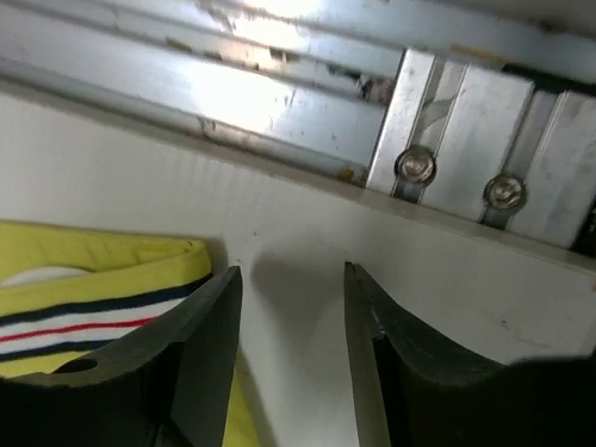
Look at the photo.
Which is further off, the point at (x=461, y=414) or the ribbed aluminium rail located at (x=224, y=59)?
the ribbed aluminium rail located at (x=224, y=59)
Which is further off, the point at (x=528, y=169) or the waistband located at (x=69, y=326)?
the waistband located at (x=69, y=326)
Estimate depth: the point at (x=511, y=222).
0.146 meters
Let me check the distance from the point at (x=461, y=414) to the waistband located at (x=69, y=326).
0.166 meters
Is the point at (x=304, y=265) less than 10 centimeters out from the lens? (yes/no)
no
